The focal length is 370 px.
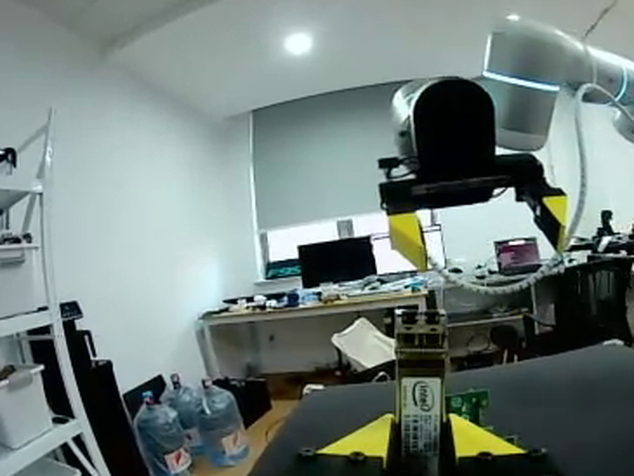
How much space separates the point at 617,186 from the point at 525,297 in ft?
4.685

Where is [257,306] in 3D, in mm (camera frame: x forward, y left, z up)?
(2726, 460, -502)

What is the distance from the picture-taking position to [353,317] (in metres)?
3.180

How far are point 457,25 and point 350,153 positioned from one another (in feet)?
4.942

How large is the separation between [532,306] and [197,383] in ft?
8.793

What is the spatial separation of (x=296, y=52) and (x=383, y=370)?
2.268m

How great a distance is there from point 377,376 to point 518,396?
0.864 metres

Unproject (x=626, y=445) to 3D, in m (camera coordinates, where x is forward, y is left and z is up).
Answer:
(0.253, -0.339, -0.238)

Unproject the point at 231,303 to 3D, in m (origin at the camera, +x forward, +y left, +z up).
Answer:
(3.008, 0.734, -0.522)

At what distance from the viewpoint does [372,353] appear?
1.759m

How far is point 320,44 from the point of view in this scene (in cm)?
240.4

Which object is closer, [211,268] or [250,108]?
[211,268]

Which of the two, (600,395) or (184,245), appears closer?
(600,395)

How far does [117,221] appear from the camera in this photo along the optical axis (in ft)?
7.062

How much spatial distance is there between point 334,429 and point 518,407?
0.291 meters

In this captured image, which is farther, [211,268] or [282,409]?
[211,268]

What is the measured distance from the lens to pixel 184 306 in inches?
105.66

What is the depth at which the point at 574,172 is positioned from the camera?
2.622 metres

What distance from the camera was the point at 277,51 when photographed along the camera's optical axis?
2441 mm

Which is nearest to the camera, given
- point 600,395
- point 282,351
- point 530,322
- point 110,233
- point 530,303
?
point 600,395

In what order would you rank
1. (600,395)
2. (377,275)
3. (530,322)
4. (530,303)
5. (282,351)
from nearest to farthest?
(600,395)
(530,322)
(530,303)
(377,275)
(282,351)

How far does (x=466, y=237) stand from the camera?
2.912m

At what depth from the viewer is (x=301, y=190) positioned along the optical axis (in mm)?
3452
